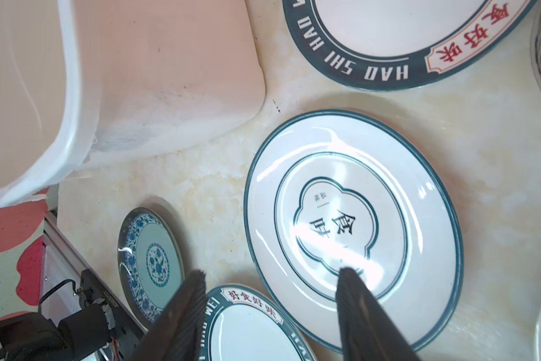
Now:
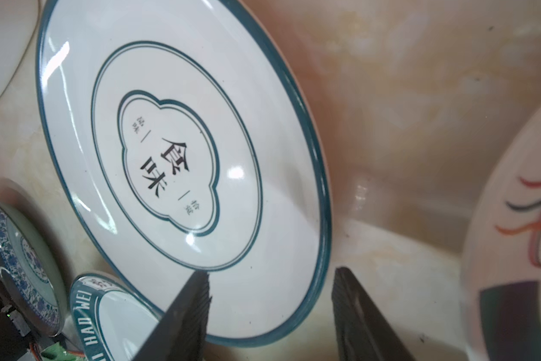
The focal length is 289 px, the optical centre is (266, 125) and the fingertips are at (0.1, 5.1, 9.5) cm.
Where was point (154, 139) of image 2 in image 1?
[329, 208]
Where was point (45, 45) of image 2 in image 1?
[273, 139]
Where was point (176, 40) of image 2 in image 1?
[369, 161]
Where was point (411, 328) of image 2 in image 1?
out of view
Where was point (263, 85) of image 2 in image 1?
[424, 202]
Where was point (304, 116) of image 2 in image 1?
[454, 221]
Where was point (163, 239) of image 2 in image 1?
[310, 274]
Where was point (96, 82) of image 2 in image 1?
[295, 164]
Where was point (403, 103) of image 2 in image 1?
[506, 232]
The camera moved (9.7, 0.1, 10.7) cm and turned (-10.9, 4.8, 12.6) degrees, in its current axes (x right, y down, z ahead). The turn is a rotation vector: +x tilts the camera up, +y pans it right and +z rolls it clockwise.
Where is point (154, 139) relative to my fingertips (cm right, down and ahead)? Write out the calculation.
In image 1: (329, 208)
Lens distortion: small
Corrected for the turn = (329, 208) rotated by (10.9, -4.8, -12.6) degrees = (312, 138)
Parallax in x = 312 - 154 = 158 px
Pixels from centre = 312 - 266 = 46 px
Depth = (focal length * move right - pixels from centre * move ahead) / parallax = (289 * 9.7 - 46 * 10.7) / 158 = (2803.3 - 492.2) / 158 = 2311.1 / 158 = 14.6 cm
Right of the camera = (x - centre x) * depth / focal length = (154 - 266) * 14.6 / 289 = -5.7 cm
Down from the camera = (y - centre y) * depth / focal length = (139 - 125) * 14.6 / 289 = 0.7 cm
Offset = (right, down, depth) - fingertips = (-5.7, 0.7, 14.6) - (0.1, 5.1, 9.5) = (-5.8, -4.4, 5.1) cm
Is that point where the fingertips would close? no
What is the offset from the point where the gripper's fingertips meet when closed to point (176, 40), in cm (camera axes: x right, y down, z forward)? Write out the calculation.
In image 1: (369, 161)
Lens distortion: small
Corrected for the turn = (369, 161) rotated by (10.9, -4.8, -12.6) degrees = (342, 86)
Parallax in x = 342 - 176 = 166 px
Pixels from centre = 342 - 266 = 76 px
Depth = (focal length * move right - pixels from centre * move ahead) / parallax = (289 * 9.7 - 76 * 10.7) / 166 = (2803.3 - 813.2) / 166 = 1990.1 / 166 = 12.0 cm
Right of the camera ≈ -3.7 cm
Down from the camera ≈ -3.3 cm
Offset = (right, down, depth) - fingertips = (-3.7, -3.3, 12.0) - (0.1, 5.1, 9.5) = (-3.8, -8.4, 2.5) cm
Is that point where the fingertips would close? no
